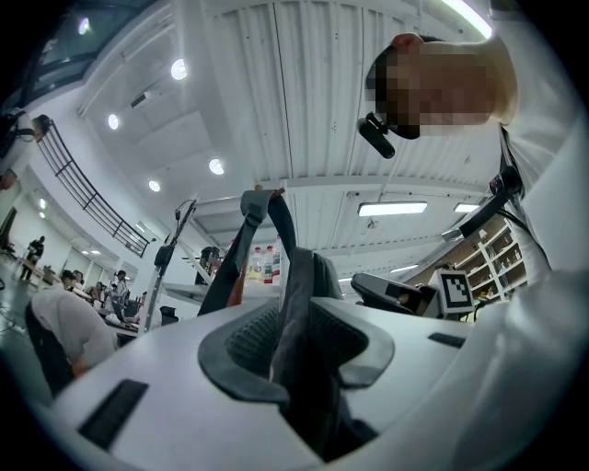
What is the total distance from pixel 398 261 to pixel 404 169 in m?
3.50

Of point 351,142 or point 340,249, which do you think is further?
point 340,249

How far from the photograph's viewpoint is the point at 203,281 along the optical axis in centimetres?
48.6

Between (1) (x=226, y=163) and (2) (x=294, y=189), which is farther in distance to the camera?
(2) (x=294, y=189)

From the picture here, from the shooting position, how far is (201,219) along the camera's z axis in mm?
741

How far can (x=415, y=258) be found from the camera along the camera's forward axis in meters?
3.89

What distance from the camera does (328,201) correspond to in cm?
202.4

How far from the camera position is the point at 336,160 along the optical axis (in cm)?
149.3

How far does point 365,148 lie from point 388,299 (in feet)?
5.75

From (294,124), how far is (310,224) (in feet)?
5.22

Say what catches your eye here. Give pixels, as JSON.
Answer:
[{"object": "backpack fabric", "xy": [292, 304]}, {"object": "strap", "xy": [253, 207]}]

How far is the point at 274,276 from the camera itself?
0.49 metres

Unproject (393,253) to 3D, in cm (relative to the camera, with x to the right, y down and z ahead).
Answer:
(274.9, 52.7, 338.7)

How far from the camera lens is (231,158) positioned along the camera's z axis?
116.0 cm

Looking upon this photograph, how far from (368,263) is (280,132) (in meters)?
4.02

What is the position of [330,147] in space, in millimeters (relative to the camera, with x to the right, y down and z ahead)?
(398, -960, 1362)

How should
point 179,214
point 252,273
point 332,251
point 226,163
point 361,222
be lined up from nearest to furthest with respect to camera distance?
point 252,273
point 179,214
point 226,163
point 361,222
point 332,251

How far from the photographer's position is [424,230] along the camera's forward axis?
2817 mm
